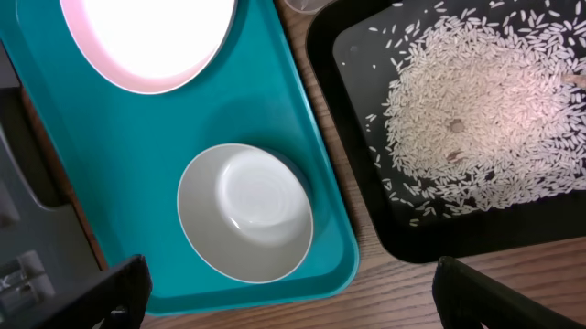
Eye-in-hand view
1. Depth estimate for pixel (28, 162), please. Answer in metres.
Close to 0.354 metres.
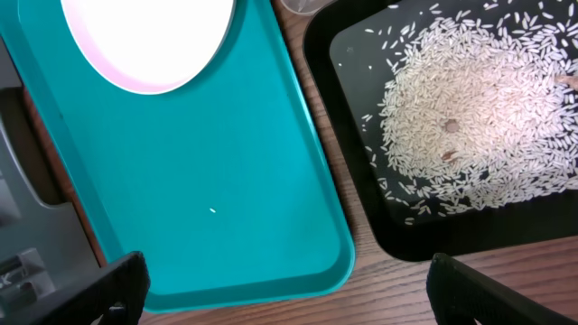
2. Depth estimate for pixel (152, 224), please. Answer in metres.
Close to 0.339 metres.
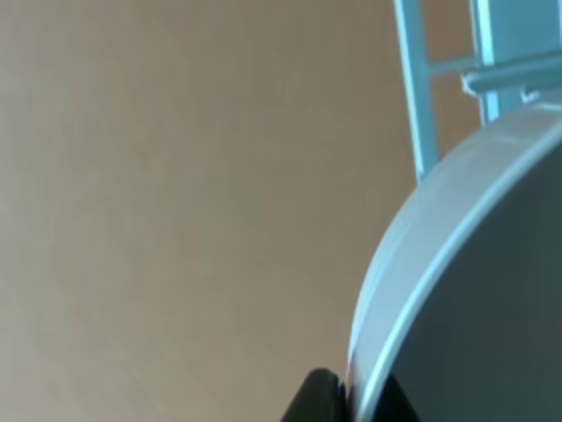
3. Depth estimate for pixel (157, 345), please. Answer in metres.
Close to 0.440 metres.
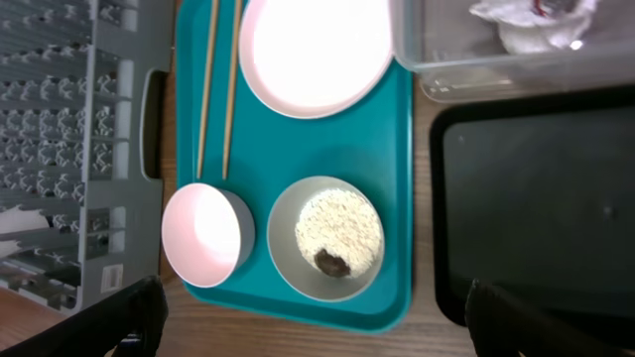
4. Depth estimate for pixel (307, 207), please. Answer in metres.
Close to 0.358 metres.
